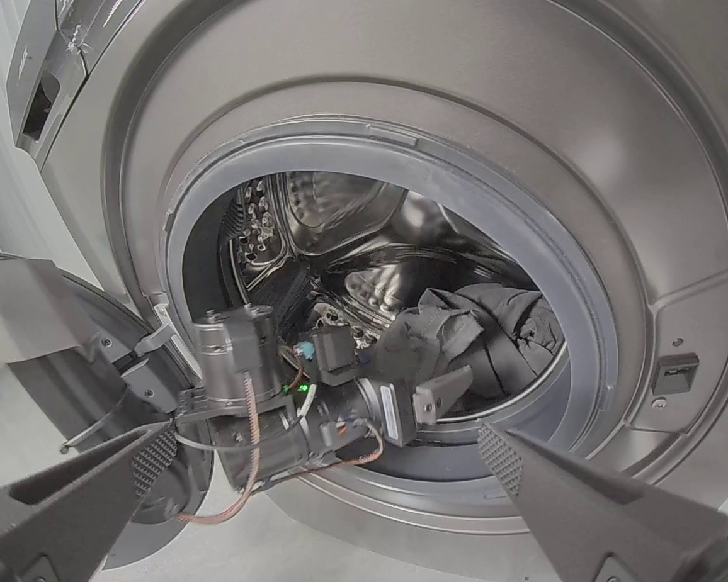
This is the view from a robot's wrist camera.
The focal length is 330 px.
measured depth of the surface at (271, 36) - 4.3 inches
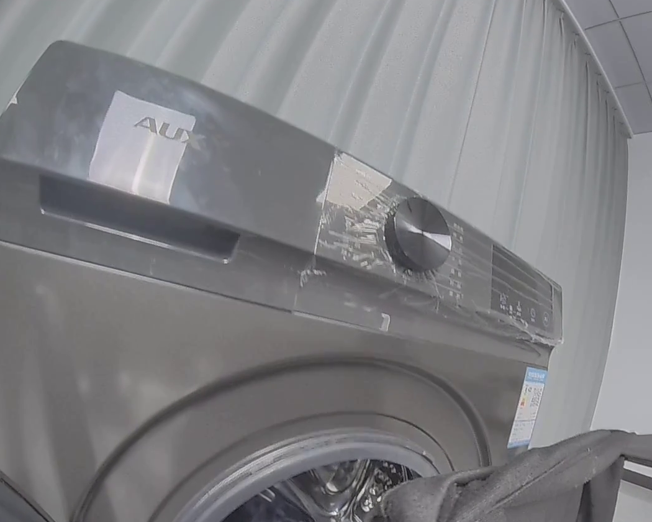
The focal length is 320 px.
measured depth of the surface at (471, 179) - 41.5 inches
